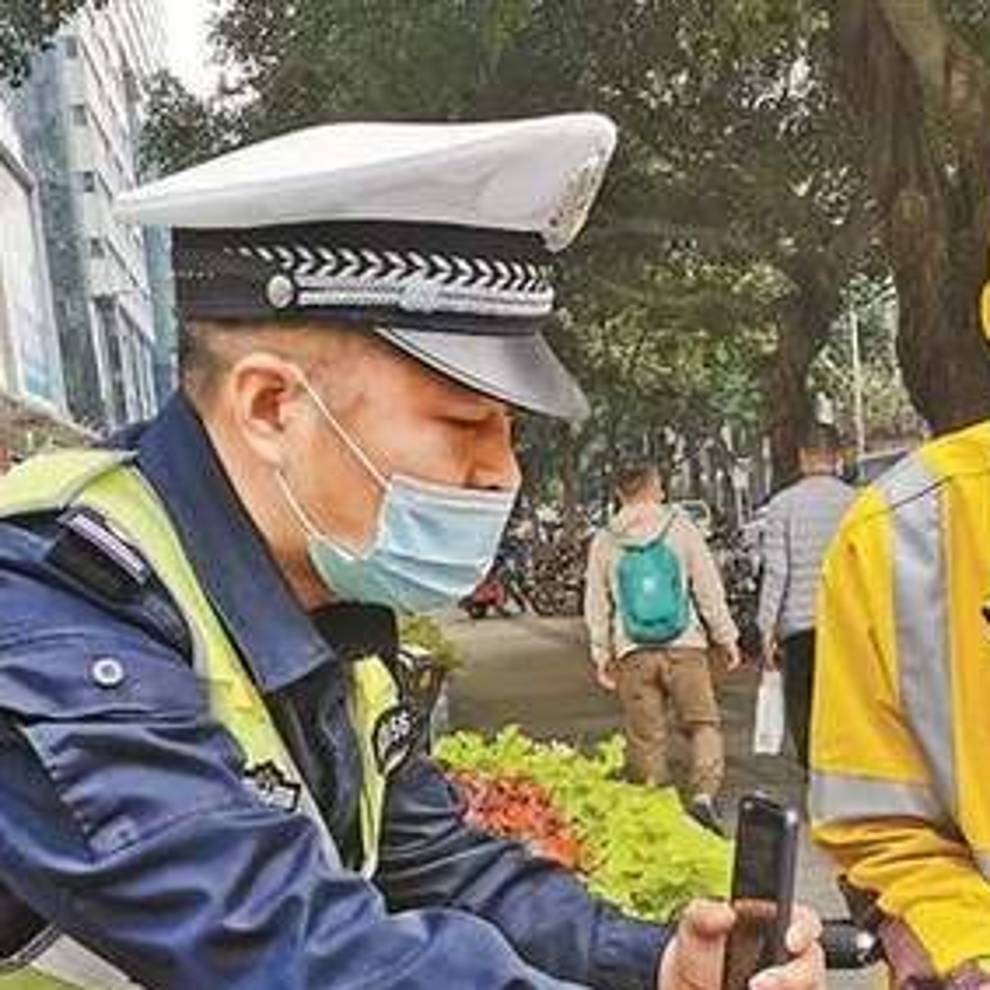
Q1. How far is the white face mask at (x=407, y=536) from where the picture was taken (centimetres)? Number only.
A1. 149.3

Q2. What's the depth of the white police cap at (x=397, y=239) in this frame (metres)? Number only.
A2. 1.402

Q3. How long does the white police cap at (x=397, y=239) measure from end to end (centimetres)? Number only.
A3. 24.5

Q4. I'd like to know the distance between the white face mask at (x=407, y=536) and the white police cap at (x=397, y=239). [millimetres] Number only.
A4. 178

